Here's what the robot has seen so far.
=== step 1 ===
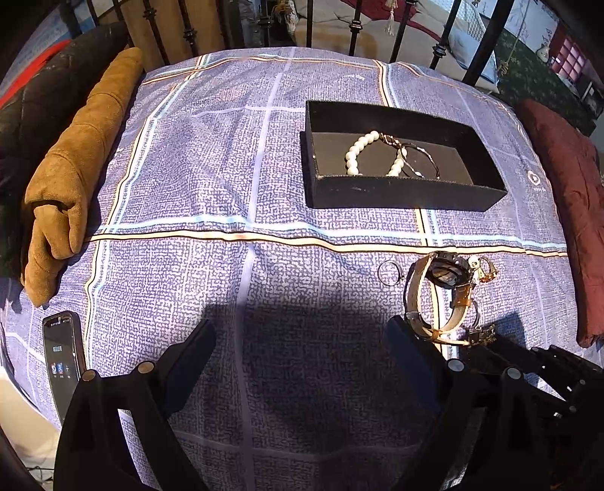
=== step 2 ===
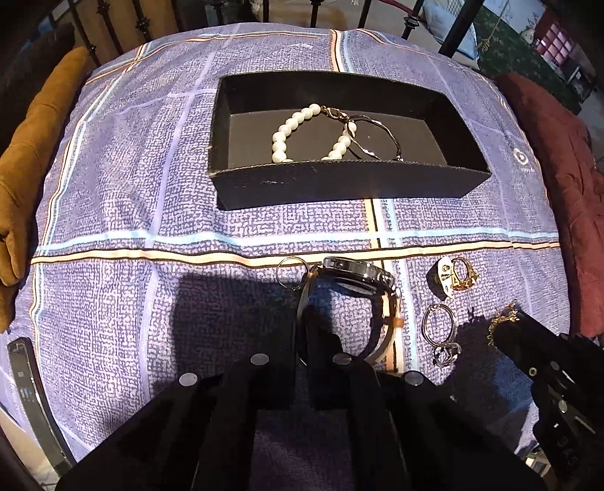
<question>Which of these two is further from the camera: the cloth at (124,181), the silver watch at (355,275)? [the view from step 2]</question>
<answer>The cloth</answer>
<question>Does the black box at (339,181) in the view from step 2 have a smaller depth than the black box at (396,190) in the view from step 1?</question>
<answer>Yes</answer>
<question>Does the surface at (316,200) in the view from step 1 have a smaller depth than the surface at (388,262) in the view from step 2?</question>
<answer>No</answer>
